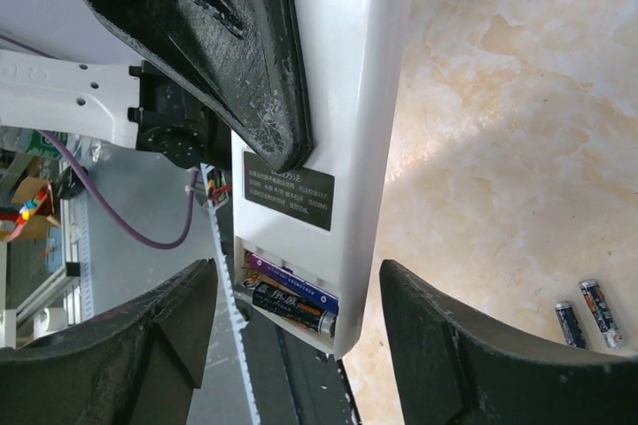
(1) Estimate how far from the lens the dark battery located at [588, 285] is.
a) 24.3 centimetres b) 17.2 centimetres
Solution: a
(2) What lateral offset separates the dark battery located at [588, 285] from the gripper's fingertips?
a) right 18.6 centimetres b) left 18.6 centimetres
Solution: a
